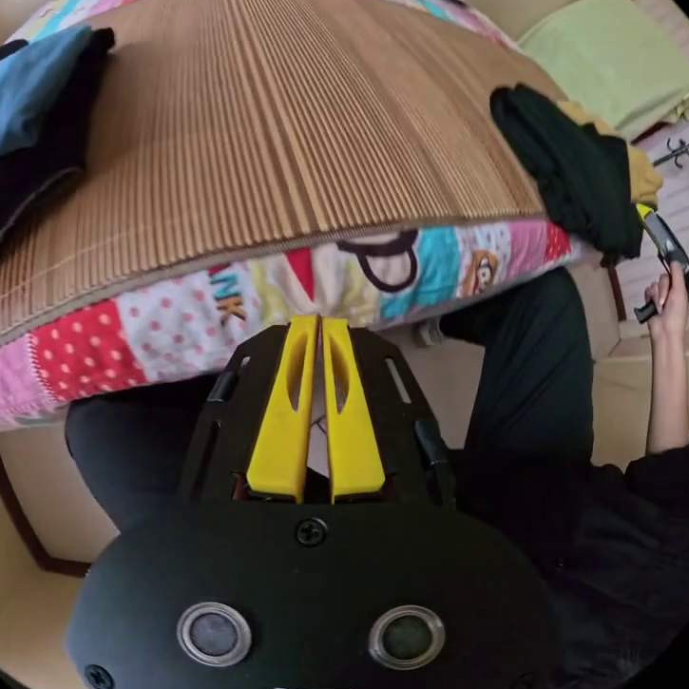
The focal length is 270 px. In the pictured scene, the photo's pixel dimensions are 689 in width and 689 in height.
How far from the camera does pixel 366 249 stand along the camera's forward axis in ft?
0.821

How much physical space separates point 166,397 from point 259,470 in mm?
260

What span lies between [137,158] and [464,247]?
387 millimetres

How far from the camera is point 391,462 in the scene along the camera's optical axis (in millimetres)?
70

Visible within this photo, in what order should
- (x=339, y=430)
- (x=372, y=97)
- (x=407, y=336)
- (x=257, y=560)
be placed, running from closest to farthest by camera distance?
(x=257, y=560) < (x=339, y=430) < (x=372, y=97) < (x=407, y=336)

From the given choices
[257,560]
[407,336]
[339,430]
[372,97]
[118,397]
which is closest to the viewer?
[257,560]

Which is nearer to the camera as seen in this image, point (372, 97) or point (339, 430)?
point (339, 430)

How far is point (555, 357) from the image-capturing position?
1.181ft

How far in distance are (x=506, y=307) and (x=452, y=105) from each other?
385 mm

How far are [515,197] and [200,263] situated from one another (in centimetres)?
45.0

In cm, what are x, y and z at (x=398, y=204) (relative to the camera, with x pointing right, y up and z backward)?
(6.1, 15.0, -26.4)

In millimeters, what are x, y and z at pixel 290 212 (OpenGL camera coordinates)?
(-49, 122, -225)

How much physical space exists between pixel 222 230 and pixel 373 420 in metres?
0.208

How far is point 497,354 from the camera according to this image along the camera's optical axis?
1.478 ft

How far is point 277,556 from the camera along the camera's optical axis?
0.143 feet

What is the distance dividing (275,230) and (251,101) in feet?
0.635

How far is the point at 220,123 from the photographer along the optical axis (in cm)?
21.0

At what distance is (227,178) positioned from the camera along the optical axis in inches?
8.20

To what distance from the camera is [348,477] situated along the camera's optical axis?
66 mm

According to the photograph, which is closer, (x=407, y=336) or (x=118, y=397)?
(x=118, y=397)

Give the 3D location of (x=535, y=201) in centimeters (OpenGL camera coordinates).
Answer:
(33.6, 23.6, -35.6)

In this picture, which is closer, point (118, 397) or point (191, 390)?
point (118, 397)

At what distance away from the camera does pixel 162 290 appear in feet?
0.616
